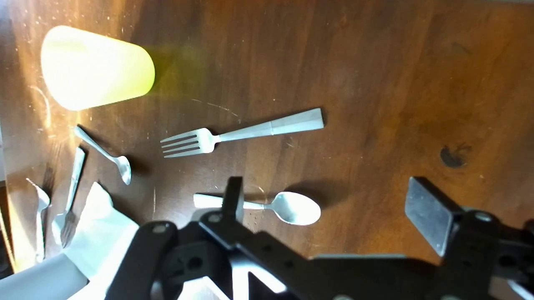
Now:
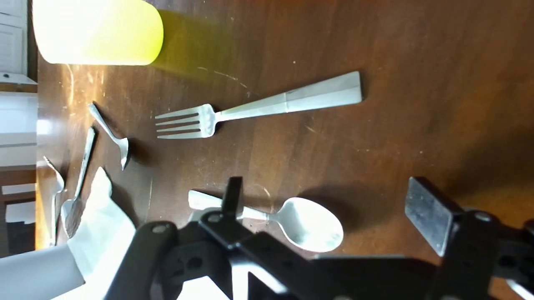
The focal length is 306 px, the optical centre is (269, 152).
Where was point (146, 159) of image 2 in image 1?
[146, 172]
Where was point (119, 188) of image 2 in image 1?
[119, 199]
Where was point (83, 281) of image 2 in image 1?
[87, 281]
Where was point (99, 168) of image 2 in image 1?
[94, 183]
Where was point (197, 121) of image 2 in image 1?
[197, 141]
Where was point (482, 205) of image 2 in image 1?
[396, 185]
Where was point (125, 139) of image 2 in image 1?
[122, 157]
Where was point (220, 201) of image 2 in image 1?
[221, 199]
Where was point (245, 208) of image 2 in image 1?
[245, 202]
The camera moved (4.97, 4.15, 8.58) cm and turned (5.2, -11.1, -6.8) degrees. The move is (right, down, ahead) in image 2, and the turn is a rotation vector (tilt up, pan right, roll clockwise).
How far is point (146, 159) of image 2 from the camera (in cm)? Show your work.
In image 1: (146, 172)
Lens distortion: small
With the camera's turn undone = (146, 172) rotated by (-5.2, 11.1, 6.8) degrees = (207, 188)
Parallax in x = 207 - 146 = 61 px
Pixels from centre = 207 - 269 = -62 px
Depth = (focal length * move right - pixels from centre * move ahead) / parallax = (306 * 4.97 - (-62) * 8.58) / 61 = (1520.82 - (-531.96)) / 61 = 2052.78 / 61 = 33.7 cm
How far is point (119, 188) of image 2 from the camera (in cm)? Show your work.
In image 1: (119, 199)
Lens distortion: small
With the camera's turn undone = (119, 199) rotated by (-5.2, 11.1, 6.8) degrees = (180, 210)
Parallax in x = 180 - 119 = 61 px
Pixels from centre = 180 - 269 = -89 px
Depth = (focal length * move right - pixels from centre * move ahead) / parallax = (306 * 4.97 - (-89) * 8.58) / 61 = (1520.82 - (-763.62)) / 61 = 2284.44 / 61 = 37.4 cm
